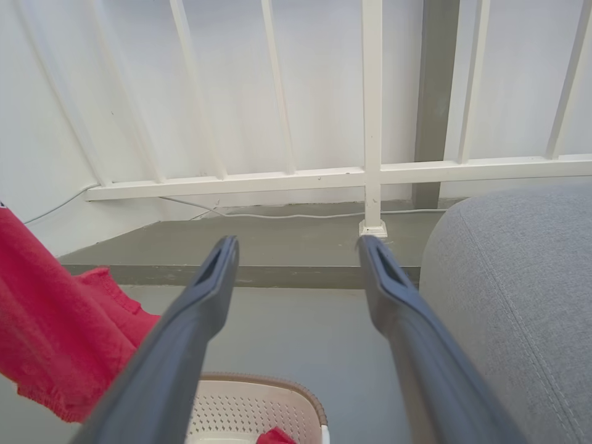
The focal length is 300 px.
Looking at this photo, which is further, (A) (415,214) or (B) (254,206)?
(B) (254,206)

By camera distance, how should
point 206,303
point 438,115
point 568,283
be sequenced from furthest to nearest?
point 438,115
point 568,283
point 206,303

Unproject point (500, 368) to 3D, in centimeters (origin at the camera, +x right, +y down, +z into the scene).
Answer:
(17.3, 12.4, 25.5)

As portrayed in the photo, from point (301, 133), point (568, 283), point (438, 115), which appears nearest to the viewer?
point (568, 283)

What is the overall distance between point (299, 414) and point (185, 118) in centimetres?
88.9

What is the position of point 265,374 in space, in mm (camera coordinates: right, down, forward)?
(-59, 295, 582)

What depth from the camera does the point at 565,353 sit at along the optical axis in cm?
22.2

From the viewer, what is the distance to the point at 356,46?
0.790m

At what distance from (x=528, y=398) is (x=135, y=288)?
2.911ft

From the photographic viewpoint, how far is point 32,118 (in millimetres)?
737

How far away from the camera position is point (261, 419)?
1.518ft

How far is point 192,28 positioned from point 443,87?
69.4 cm

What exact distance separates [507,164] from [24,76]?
114.8 cm

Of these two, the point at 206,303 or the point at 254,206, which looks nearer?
the point at 206,303

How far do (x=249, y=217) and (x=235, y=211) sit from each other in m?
0.087

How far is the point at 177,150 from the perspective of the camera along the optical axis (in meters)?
1.013

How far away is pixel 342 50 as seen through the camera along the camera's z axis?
31.52 inches

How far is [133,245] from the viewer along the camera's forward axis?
0.915 meters

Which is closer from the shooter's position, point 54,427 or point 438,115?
point 54,427

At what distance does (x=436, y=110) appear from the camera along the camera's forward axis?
79.1 centimetres

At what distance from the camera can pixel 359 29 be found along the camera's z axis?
2.528ft

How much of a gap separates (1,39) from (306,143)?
80.3 centimetres

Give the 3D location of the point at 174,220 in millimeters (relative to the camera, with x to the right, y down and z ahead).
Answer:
(-415, -5, 1026)
